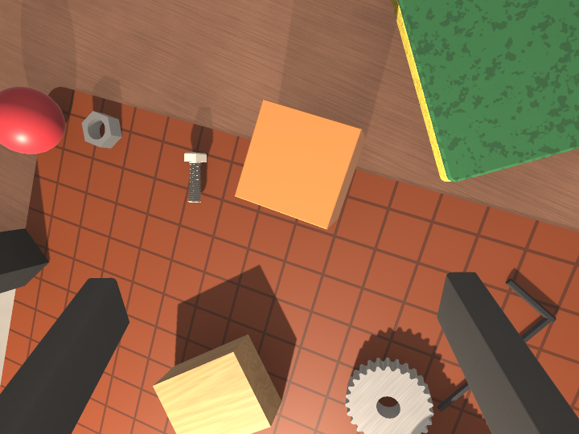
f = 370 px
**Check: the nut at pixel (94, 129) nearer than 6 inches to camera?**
no

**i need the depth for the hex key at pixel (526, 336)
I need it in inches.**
7.5 inches

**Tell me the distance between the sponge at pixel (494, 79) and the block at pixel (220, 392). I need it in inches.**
8.2 inches

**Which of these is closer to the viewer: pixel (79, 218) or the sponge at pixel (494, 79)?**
the sponge at pixel (494, 79)

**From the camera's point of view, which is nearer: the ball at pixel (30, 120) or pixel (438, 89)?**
pixel (438, 89)

